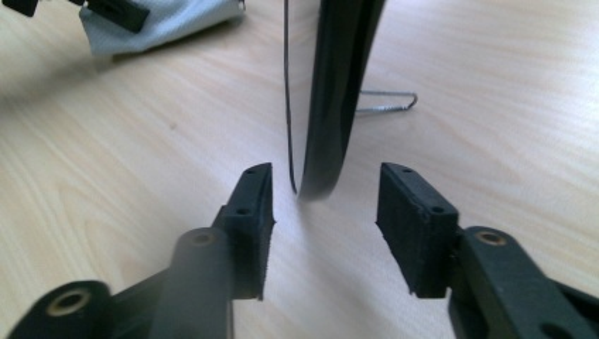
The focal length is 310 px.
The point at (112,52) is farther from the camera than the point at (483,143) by 85 mm.
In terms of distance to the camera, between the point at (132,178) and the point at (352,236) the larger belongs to the point at (132,178).
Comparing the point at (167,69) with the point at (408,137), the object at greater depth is the point at (167,69).
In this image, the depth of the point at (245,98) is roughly 230 mm.
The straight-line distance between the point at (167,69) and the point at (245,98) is 85 mm.
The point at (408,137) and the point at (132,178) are 180 mm apart.
